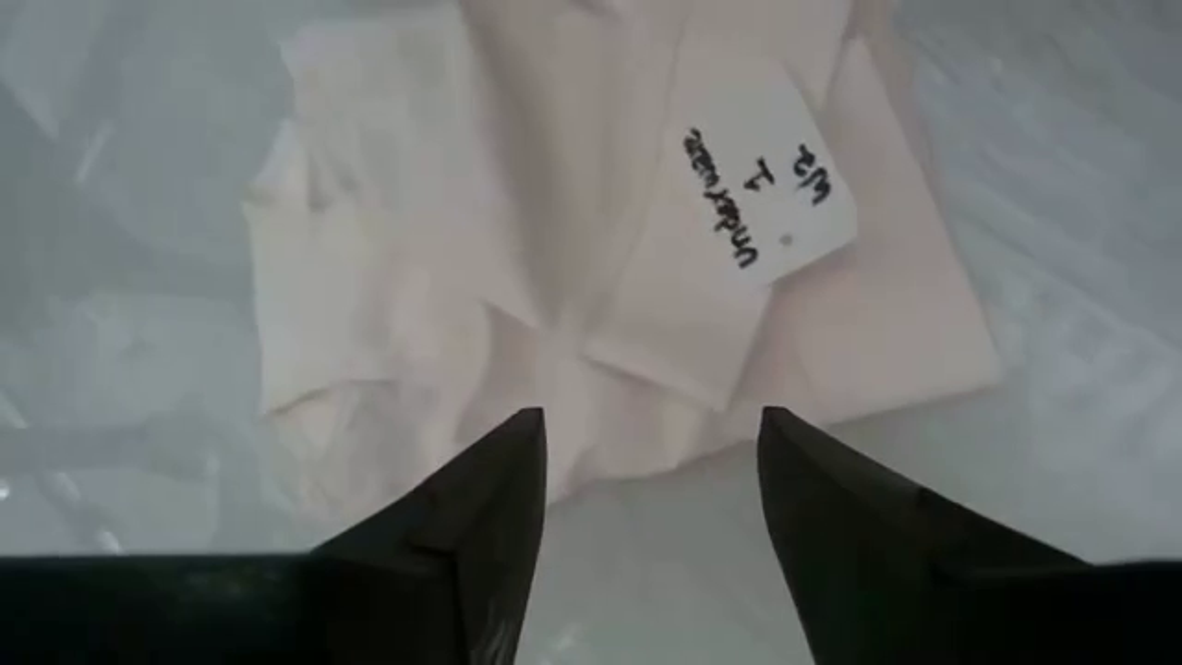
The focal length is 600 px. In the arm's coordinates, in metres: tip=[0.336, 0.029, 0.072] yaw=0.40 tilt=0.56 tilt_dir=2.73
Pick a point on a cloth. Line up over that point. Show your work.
Cloth: pixel (473, 333)
Where the gripper would land: (718, 410)
Offset right in the picture ~ -0.078 m
Offset up in the picture ~ 0.022 m
Picture right, in the arm's axes = (cos(yaw), sin(yaw)) = (cos(0.40), sin(0.40)) = (0.921, 0.389)
Picture up, in the arm's axes = (-sin(yaw), cos(yaw)) = (-0.389, 0.921)
Move = offset right * picture right + offset up * picture up = -0.078 * (0.921, 0.389) + 0.022 * (-0.389, 0.921) = (-0.080, -0.010) m
Goal = tip + move = (0.336, 0.029) + (-0.080, -0.010) = (0.256, 0.019) m
Distance to move = sqrt((-0.080)**2 + (-0.010)**2) = 0.081 m
Lined up already (within 0.02 m)? 0.081 >= 0.02, so no
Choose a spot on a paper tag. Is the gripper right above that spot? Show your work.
Paper tag: pixel (745, 145)
Where the gripper would land: (718, 410)
Offset right in the picture ~ 0.009 m
Offset up in the picture ~ 0.070 m
Picture right, in the arm's axes = (cos(yaw), sin(yaw)) = (cos(0.40), sin(0.40)) = (0.921, 0.389)
Picture up, in the arm's axes = (-sin(yaw), cos(yaw)) = (-0.389, 0.921)
Move = offset right * picture right + offset up * picture up = 0.009 * (0.921, 0.389) + 0.070 * (-0.389, 0.921) = (-0.019, 0.068) m
Goal = tip + move = (0.336, 0.029) + (-0.019, 0.068) = (0.317, 0.097) m
Distance to move = sqrt((-0.019)**2 + 0.068**2) = 0.071 m
Lined up (within 0.02 m)? 0.071 >= 0.02, so no
